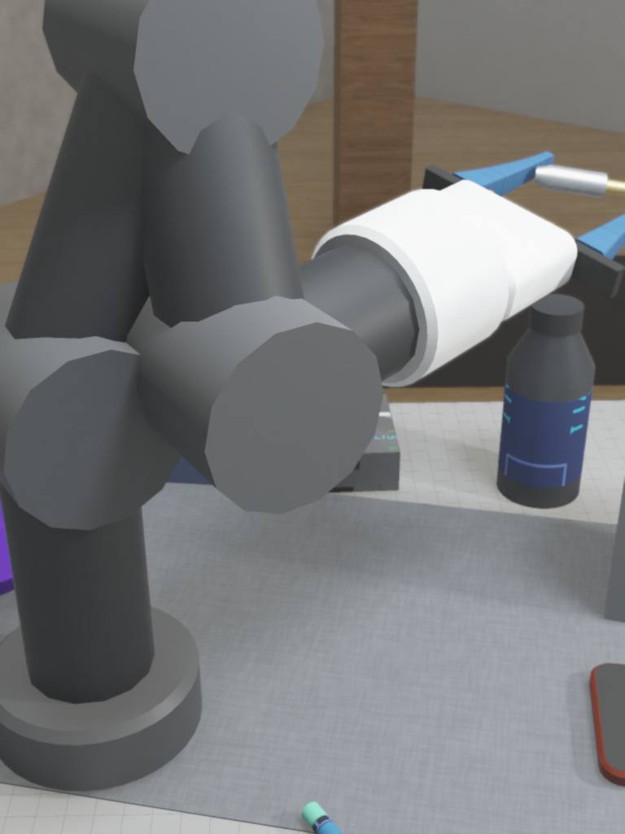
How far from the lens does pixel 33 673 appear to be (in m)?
0.510

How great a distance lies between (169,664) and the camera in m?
0.528

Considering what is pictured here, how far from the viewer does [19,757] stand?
1.653ft

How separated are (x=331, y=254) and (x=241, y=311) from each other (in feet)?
0.235

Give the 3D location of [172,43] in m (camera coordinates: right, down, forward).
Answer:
(-0.046, -0.123, 0.386)

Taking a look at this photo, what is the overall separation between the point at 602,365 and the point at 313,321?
6.490 feet

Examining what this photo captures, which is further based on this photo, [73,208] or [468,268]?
[468,268]

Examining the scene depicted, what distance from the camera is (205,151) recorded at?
40.6cm

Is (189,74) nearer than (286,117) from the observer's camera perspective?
Yes

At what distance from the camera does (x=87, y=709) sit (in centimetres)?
50.2

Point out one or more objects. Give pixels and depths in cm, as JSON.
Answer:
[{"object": "bottle", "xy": [546, 407], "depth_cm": 66.7}]

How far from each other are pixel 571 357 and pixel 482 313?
7.60 inches

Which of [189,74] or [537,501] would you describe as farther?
[537,501]

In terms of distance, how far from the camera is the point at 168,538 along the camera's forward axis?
2.208 ft

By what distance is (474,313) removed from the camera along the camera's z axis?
47.7 cm

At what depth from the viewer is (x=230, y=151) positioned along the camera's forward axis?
0.408 m

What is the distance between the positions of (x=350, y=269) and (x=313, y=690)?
0.218m

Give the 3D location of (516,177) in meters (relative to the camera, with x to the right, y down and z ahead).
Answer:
(0.100, -0.118, 0.577)
